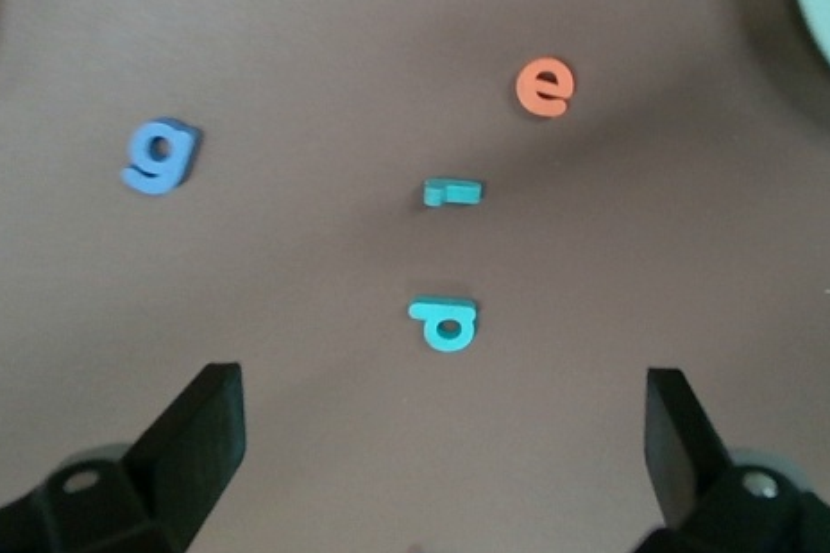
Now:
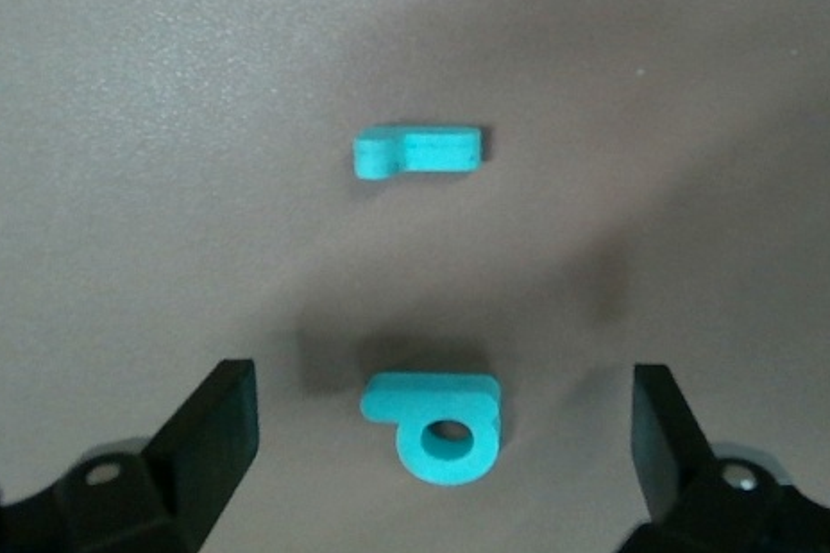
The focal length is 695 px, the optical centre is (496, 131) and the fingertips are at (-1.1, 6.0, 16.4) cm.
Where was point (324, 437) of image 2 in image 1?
[386, 325]
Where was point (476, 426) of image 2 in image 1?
[463, 323]
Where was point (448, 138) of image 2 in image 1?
[466, 187]
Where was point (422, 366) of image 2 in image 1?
[440, 293]
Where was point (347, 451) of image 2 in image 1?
[396, 333]
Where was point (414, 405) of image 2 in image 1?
[434, 312]
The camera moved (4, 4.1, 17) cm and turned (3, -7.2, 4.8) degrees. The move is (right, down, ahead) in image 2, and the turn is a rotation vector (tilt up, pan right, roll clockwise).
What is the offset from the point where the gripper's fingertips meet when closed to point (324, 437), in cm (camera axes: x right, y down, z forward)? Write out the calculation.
Same point in image 1: (386, 325)
Lens distortion: small
With the camera's turn undone = (386, 325) rotated by (-3, 7.2, -4.8) degrees = (491, 368)
Shift in x = 491 − 324 = 167 px
Pixels from centre = 491 − 496 = -5 px
Depth = (focal length × move right − pixels from centre × move ahead) ÷ shift = (695 × 4 − (-5) × 17) ÷ 167 = (2780 − (-85)) ÷ 167 = 2865 ÷ 167 = 17.2 cm
Right of the camera = (x − centre x) × depth ÷ focal length = (324 − 496) × 17.2 ÷ 695 = -4.3 cm
Down from the camera = (y − centre y) × depth ÷ focal length = (437 − 131) × 17.2 ÷ 695 = 7.6 cm
Offset = (right, down, depth) − fingertips = (-4.3, 7.6, 17.2) − (-1.1, 6.0, 16.4) = (-3.2, 1.6, 0.8) cm
If I closed now, would that point be between the fingertips? maybe
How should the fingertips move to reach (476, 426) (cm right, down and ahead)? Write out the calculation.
Same point in image 1: (463, 323)
Lens distortion: small
With the camera's turn undone = (463, 323) rotated by (-3, 7.2, -4.8) degrees = (569, 362)
Shift in x = 569 − 476 = 93 px
Pixels from centre = 569 − 496 = 73 px
Depth = (focal length × move right − pixels from centre × move ahead) ÷ shift = (695 × 4 − 73 × 17) ÷ 93 = (2780 − 1241) ÷ 93 = 1539 ÷ 93 = 16.5 cm
Right of the camera = (x − centre x) × depth ÷ focal length = (476 − 496) × 16.5 ÷ 695 = -0.5 cm
Down from the camera = (y − centre y) × depth ÷ focal length = (426 − 131) × 16.5 ÷ 695 = 7.0 cm
Offset = (right, down, depth) − fingertips = (-0.5, 7.0, 16.5) − (-1.1, 6.0, 16.4) = (0.6, 1.0, 0.1) cm
If I closed now, would that point be between the fingertips? maybe
